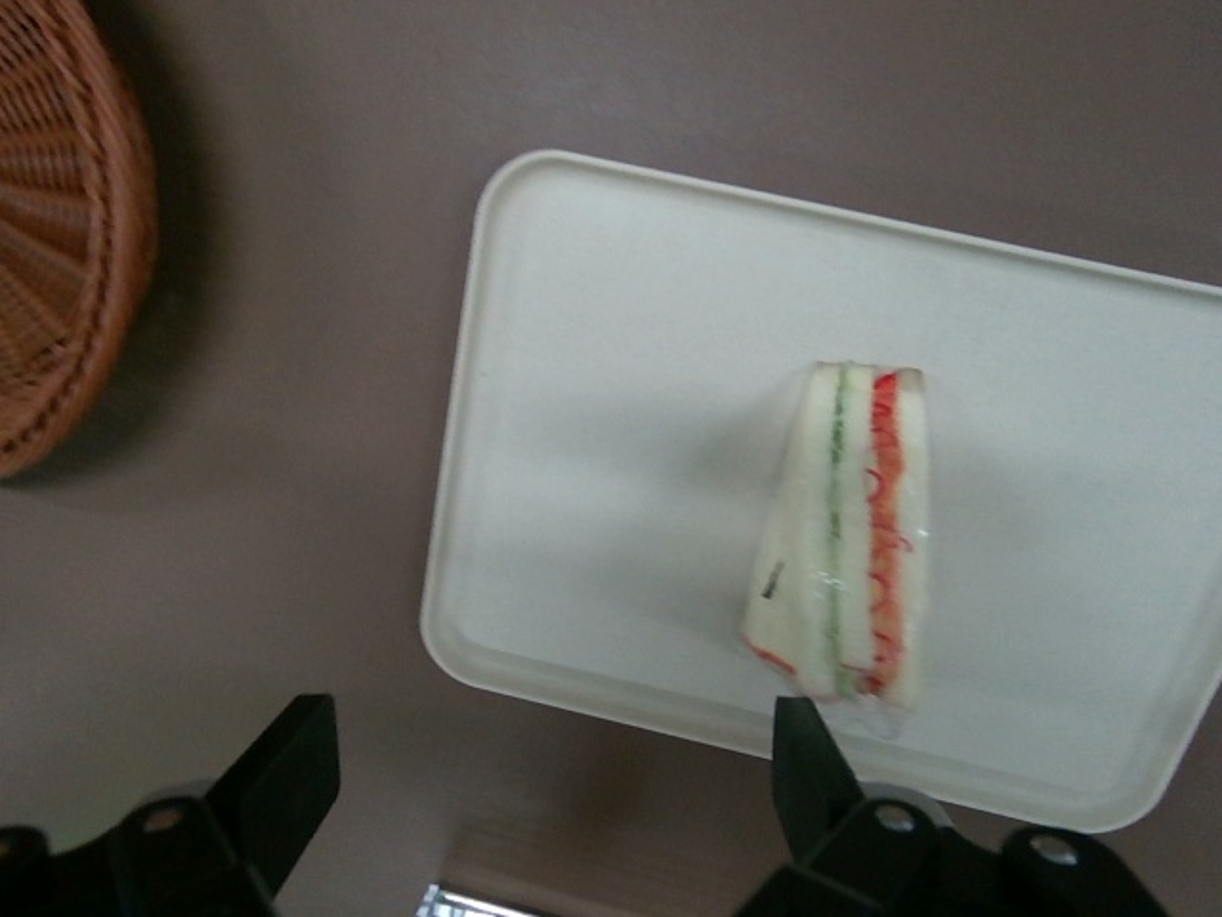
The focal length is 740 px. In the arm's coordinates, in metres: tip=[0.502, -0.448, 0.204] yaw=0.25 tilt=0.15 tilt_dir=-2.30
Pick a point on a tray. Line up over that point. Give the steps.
Tray: pixel (611, 383)
Going straight down, the gripper lands at: (639, 476)
Gap right in the picture ≈ -0.012 m
Gap up in the picture ≈ 0.045 m
Picture right, in the arm's axes = (cos(yaw), sin(yaw)) = (cos(0.25), sin(0.25)) = (0.969, 0.247)
Picture up, in the arm's axes = (-sin(yaw), cos(yaw)) = (-0.247, 0.969)
Move = gap right × picture right + gap up × picture up = -0.012 × (0.969, 0.247) + 0.045 × (-0.247, 0.969) = (-0.023, 0.041) m
Goal = tip + move = (0.502, -0.448) + (-0.023, 0.041) = (0.479, -0.407) m
Length of the move = √((-0.023)² + 0.041²) = 0.047 m
Lined up already (within 0.02 m)? 0.047 ≥ 0.02, so no
